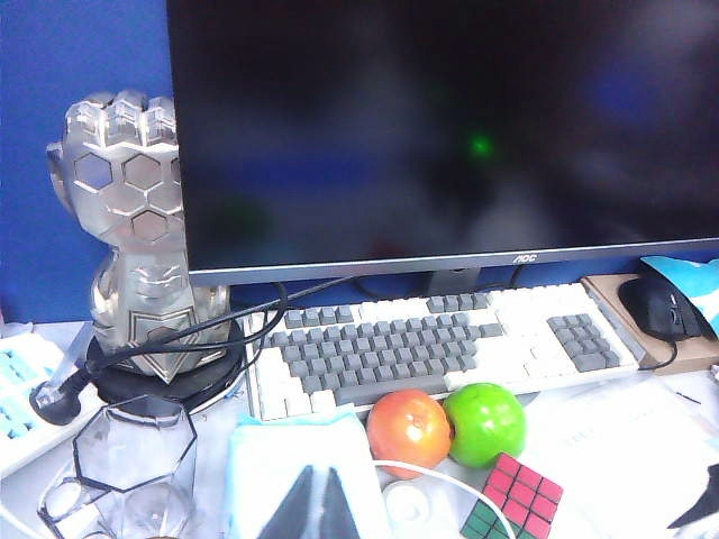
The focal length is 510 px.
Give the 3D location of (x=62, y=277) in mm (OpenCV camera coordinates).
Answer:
(-314, 7, 524)

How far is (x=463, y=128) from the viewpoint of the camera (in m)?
0.37

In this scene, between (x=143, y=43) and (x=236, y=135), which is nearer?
(x=236, y=135)

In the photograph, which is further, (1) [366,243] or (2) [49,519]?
(1) [366,243]

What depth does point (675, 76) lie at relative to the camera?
0.39 meters

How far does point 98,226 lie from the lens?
1.310 ft

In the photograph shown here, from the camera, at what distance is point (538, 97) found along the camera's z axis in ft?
1.23

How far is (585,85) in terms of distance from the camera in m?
0.38

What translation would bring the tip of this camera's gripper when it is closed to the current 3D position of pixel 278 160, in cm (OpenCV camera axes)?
(-5.3, -11.3, 25.2)

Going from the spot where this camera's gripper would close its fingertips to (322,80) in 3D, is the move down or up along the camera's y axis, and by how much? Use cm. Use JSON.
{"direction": "up", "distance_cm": 15.8}

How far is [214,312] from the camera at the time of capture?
0.48m

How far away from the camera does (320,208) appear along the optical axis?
38.2 cm

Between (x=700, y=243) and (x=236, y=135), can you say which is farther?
(x=700, y=243)

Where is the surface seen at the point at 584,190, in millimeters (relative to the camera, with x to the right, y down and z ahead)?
(188, -70, 447)

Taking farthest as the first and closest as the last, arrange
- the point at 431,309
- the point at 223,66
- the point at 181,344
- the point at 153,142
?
the point at 431,309 > the point at 181,344 > the point at 153,142 > the point at 223,66

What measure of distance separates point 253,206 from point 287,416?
210 millimetres

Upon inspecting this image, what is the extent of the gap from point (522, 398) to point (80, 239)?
48.8 centimetres

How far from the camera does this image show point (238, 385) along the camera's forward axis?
518mm

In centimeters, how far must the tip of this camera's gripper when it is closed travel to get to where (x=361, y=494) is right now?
34.1

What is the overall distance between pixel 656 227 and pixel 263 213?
0.38m

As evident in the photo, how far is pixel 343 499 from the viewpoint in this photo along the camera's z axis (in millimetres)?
401

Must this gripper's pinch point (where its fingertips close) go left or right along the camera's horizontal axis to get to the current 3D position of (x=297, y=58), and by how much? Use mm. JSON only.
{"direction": "left", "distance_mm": 34}

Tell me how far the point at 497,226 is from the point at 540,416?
22.9 cm

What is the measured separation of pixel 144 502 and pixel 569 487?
0.37 metres

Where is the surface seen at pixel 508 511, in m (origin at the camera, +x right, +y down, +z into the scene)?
(0.108, 0.187, 0.398)

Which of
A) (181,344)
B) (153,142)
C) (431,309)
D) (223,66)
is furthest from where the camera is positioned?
(431,309)

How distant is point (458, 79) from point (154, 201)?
0.800 ft
